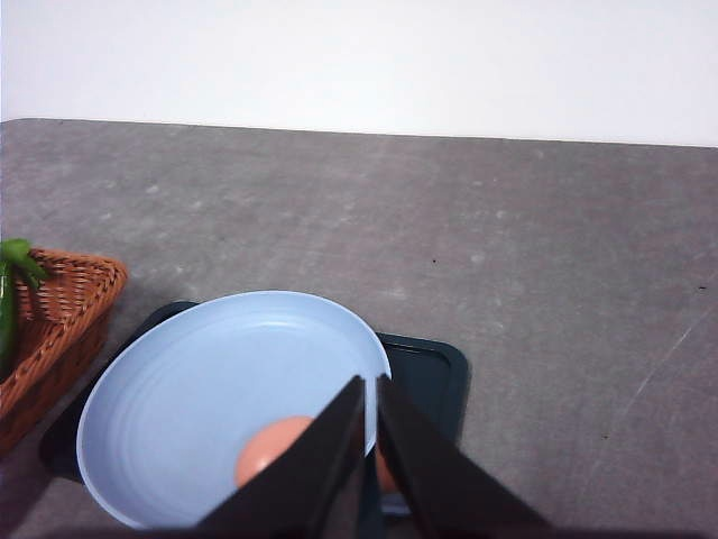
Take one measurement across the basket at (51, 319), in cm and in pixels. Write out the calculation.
True size ~ 14.7 cm
Opposite edges: (15, 443), (81, 253)
Size in pixels = sqrt((81 - 15)**2 + (443 - 253)**2) = 201 px
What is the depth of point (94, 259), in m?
0.408
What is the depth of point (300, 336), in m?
0.400
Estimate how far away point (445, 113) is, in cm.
70.4
